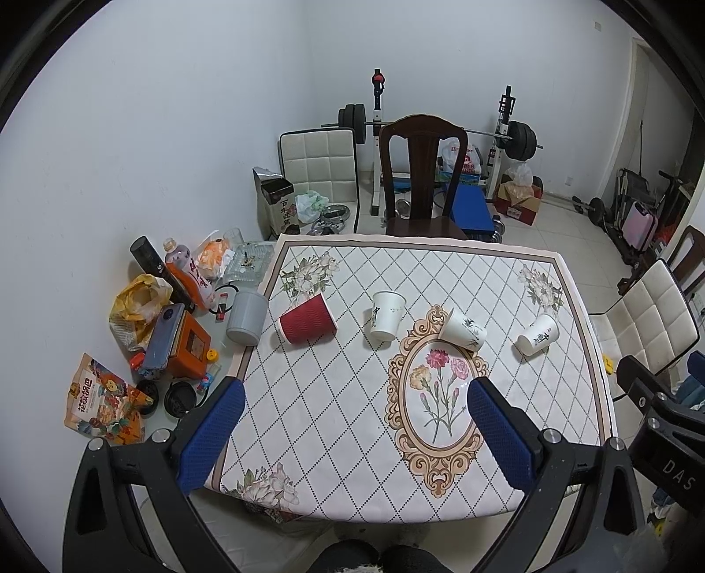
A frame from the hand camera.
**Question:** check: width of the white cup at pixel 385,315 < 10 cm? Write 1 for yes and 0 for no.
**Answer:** 1

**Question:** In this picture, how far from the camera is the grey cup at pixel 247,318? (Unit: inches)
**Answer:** 21.7 in

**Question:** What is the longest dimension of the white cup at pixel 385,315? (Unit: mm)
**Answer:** 106 mm

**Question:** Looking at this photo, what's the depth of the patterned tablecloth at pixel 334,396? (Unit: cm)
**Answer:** 50.8 cm

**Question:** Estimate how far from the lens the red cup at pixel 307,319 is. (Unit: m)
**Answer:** 0.540 m

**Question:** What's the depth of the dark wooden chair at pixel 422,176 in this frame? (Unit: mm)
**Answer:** 1188 mm

